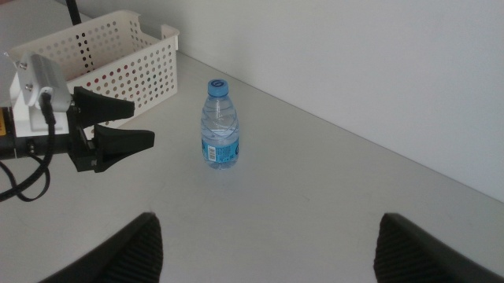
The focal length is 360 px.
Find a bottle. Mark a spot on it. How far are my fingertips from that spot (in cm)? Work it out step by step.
Where the fingertips would meet: at (272, 236), depth ≈ 11.9 cm
Bottle: at (219, 124), depth ≈ 57.1 cm
Ahead = object depth - fingertip depth = 57.1 - 11.9 = 45.2 cm
Right of the fingertips ≈ -6.0 cm
Down from the fingertips ≈ -5.8 cm
Straight-line distance = √(ahead² + right² + down²) = √(45.2² + (-6.0)² + (-5.8)²) = 46.0 cm
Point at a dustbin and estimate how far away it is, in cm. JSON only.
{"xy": [110, 54], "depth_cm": 82.8}
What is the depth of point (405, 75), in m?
0.590
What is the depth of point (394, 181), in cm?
62.5
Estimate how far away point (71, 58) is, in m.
0.748
